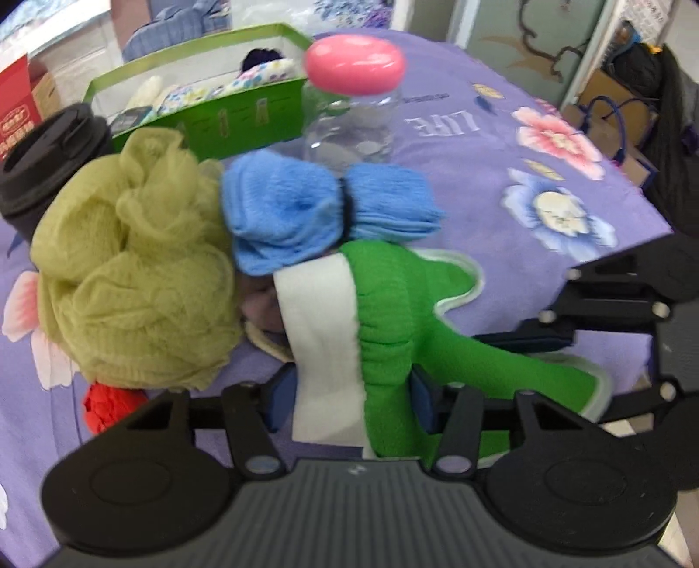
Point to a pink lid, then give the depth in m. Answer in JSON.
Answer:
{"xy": [354, 66], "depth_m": 0.159}

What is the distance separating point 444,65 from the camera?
449 mm

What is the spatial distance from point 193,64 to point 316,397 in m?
0.445

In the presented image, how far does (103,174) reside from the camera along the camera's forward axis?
3.51 inches

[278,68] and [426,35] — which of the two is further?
[426,35]

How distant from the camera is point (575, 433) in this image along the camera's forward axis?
0.061m

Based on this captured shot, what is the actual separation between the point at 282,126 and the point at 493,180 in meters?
0.212

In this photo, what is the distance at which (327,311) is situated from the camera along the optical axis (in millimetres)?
144

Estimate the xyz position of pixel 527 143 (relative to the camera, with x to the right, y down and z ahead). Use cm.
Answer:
(22.5, -19.6, 36.3)

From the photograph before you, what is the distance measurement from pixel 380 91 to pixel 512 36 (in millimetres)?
814

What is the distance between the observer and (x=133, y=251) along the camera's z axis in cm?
10.2

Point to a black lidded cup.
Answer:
(48, 166)

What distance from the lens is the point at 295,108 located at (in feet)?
0.863

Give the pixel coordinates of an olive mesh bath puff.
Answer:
(131, 280)

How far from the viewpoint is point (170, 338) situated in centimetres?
11.4

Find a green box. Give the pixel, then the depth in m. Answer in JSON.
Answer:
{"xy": [245, 114], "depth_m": 0.242}

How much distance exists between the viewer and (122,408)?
0.416ft

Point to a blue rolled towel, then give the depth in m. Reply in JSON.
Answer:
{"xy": [323, 214], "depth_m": 0.149}

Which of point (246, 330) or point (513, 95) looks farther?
point (513, 95)

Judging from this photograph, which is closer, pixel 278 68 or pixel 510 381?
pixel 510 381

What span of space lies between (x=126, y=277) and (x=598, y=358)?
287 mm

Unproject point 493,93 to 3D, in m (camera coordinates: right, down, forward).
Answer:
(0.218, -0.321, 0.428)
